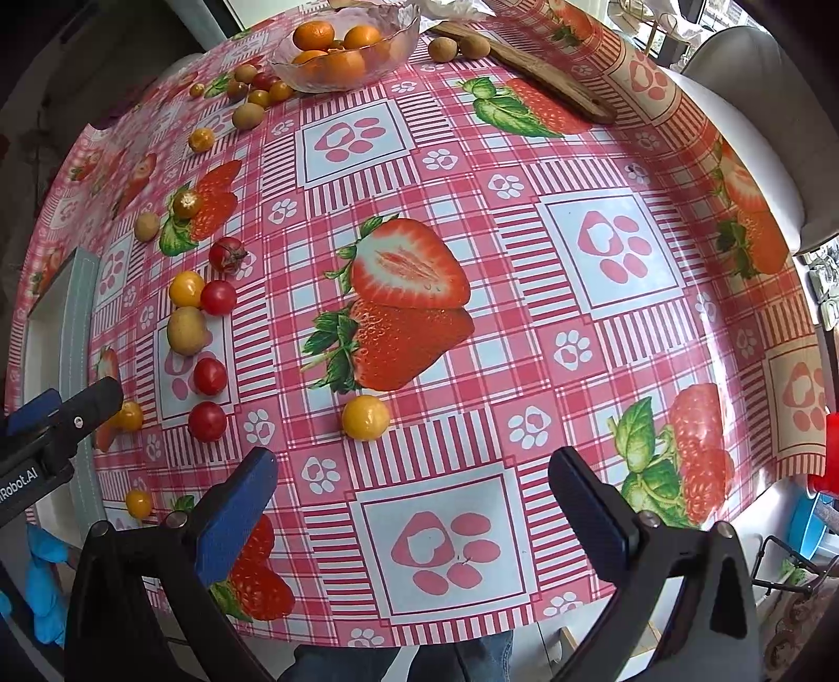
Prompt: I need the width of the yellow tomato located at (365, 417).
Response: Somewhere near 1.9cm.

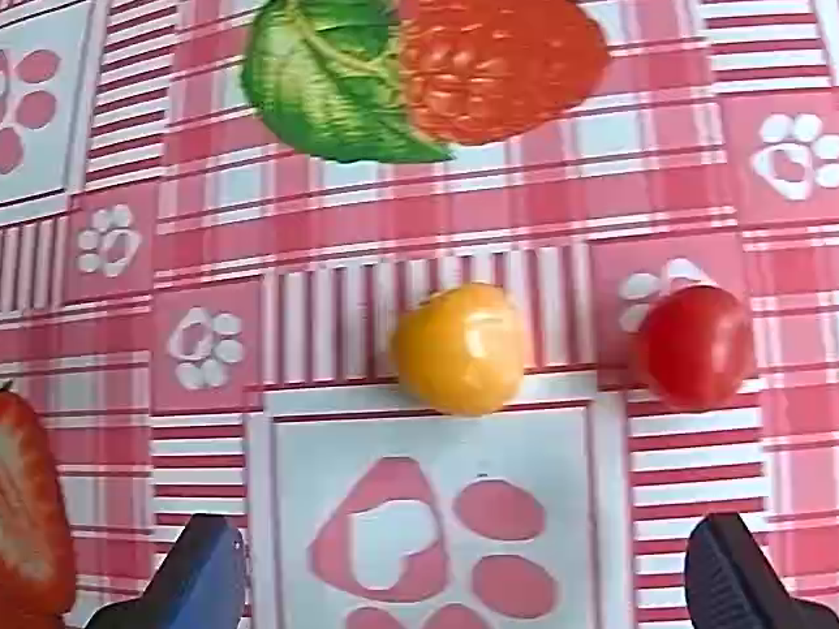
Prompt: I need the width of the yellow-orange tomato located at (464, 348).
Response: Somewhere near 2.4cm.

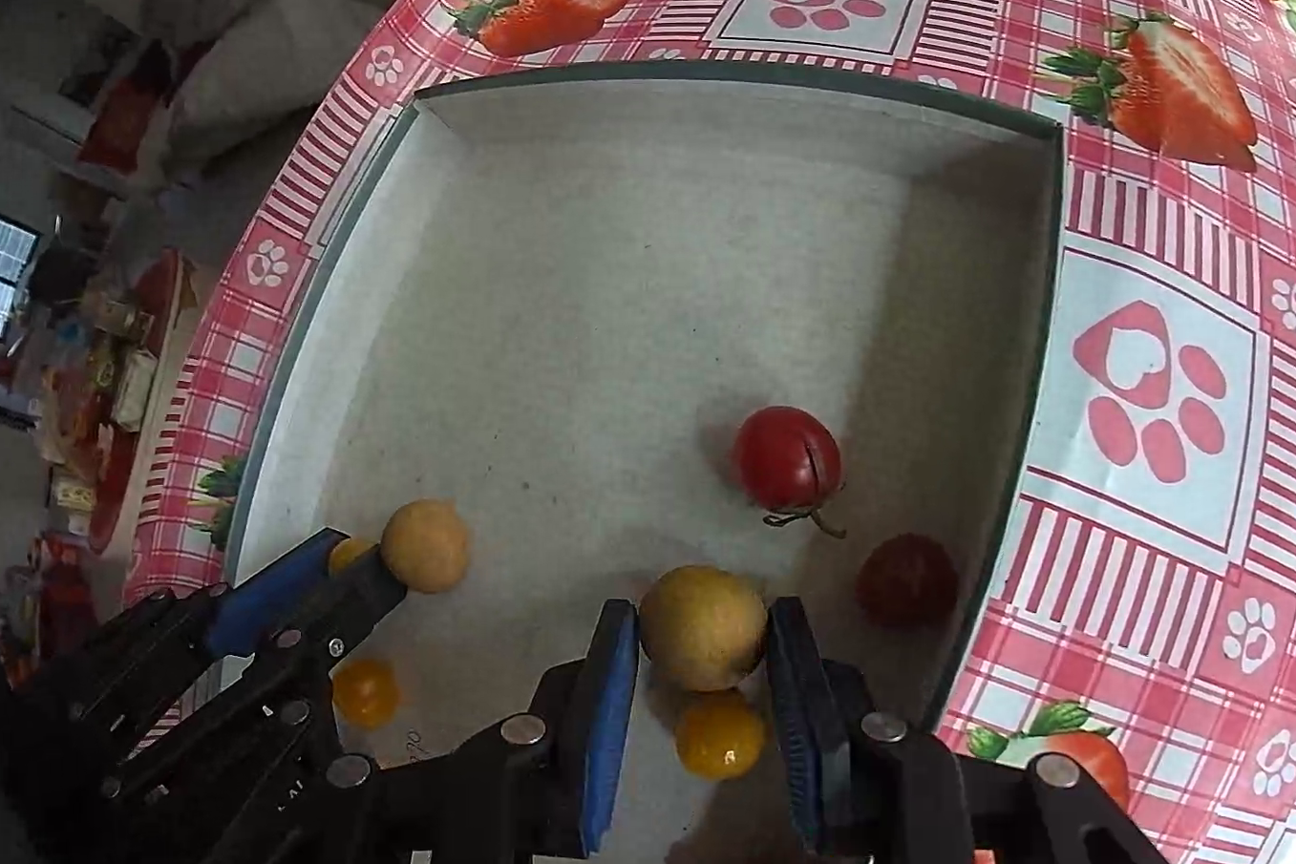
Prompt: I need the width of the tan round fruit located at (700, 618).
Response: Somewhere near 2.5cm.

